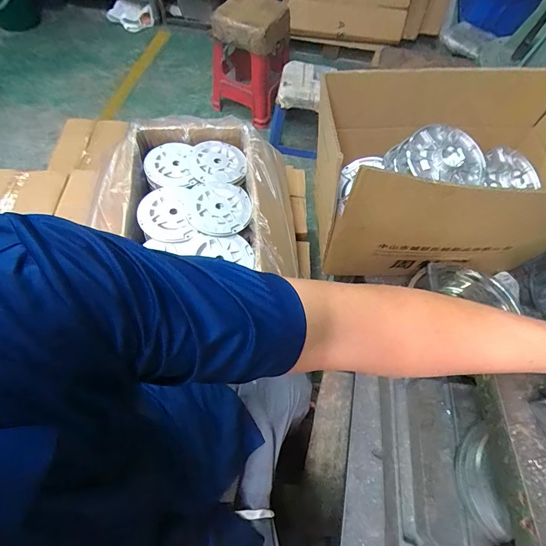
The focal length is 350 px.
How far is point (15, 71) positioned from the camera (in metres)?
2.10

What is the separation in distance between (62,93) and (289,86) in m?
1.42

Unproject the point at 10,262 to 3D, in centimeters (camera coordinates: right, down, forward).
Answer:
(-13.7, -0.5, 18.0)

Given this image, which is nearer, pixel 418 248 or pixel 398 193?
pixel 398 193

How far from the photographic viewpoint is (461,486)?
51.0 centimetres

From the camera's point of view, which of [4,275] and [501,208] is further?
[501,208]

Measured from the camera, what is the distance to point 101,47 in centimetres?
216.0

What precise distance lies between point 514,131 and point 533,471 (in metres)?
0.66

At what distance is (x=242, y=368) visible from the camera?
0.26 meters

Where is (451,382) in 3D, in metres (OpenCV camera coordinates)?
(0.312, 0.191, 0.603)

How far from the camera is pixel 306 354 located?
0.960ft

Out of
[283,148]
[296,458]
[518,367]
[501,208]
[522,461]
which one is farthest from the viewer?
[283,148]

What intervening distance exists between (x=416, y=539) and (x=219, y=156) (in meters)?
0.81

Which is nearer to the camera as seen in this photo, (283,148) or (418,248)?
(418,248)

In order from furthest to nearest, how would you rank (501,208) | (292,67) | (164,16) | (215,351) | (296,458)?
(164,16), (292,67), (296,458), (501,208), (215,351)

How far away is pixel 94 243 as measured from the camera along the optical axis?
211 mm

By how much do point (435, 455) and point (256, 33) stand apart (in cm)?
168.9

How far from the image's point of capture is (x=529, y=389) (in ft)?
1.20

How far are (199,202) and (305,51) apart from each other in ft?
6.08

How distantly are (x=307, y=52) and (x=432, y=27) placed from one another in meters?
0.76

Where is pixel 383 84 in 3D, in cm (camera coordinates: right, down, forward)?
(20.6, -35.2, 64.6)

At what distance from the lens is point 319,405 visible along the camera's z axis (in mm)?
952

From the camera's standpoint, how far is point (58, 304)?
18.4 centimetres
